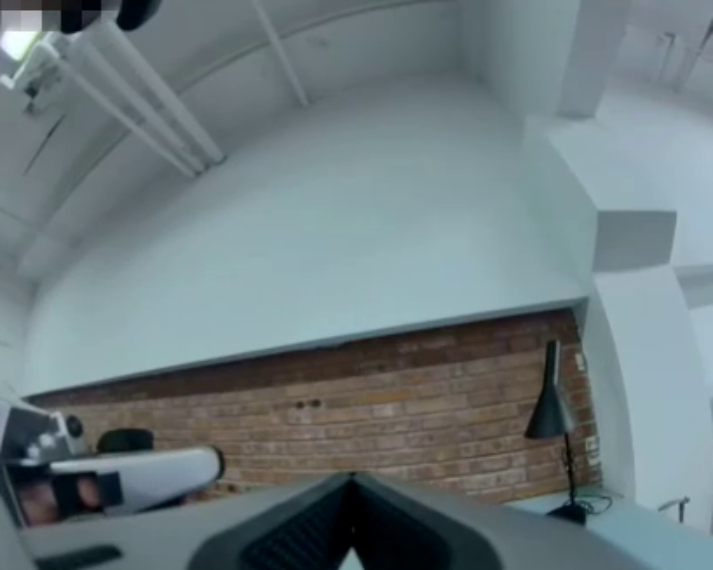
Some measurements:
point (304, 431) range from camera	89 centimeters
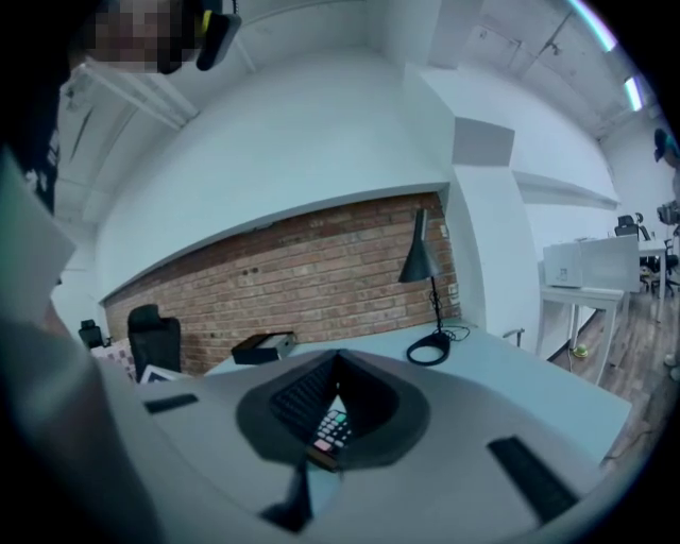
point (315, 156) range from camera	64 centimeters
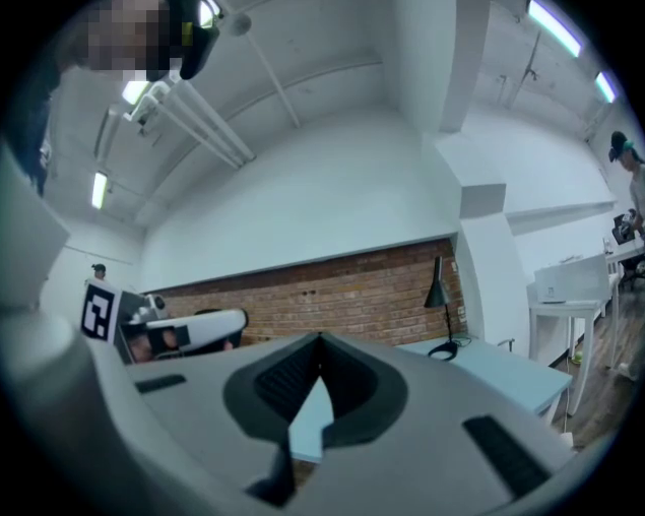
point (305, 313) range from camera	109 centimeters
